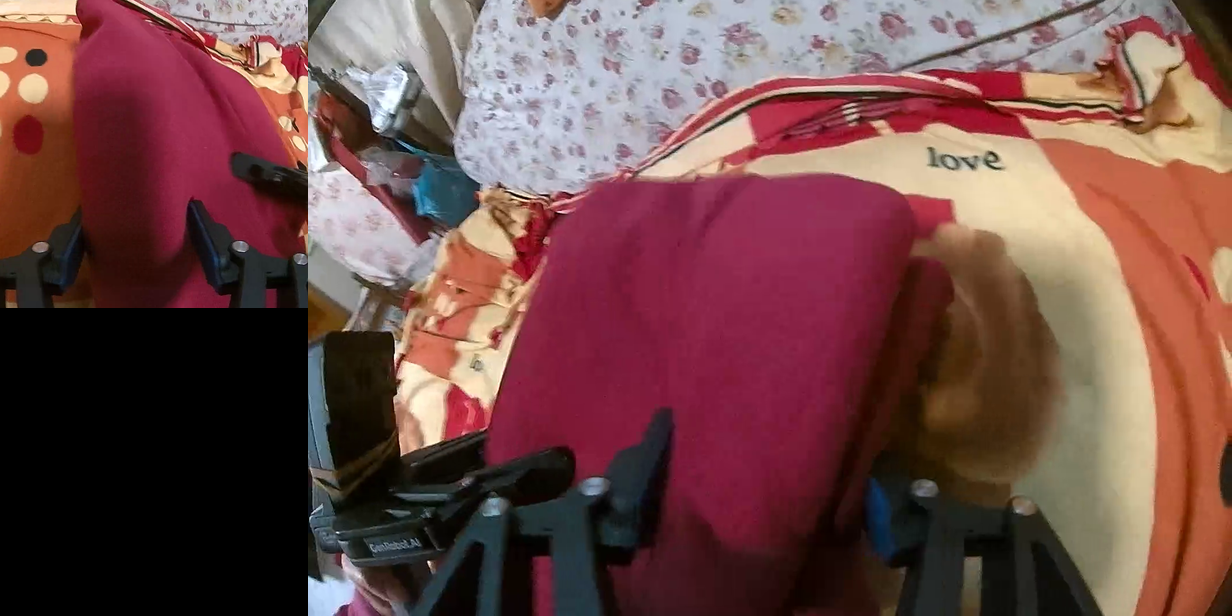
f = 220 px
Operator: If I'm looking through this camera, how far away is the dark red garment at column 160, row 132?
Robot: It's 4.1 inches away.
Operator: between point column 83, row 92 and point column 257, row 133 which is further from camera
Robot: It's point column 257, row 133.
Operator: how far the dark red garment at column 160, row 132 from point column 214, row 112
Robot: They're about 3.0 inches apart.
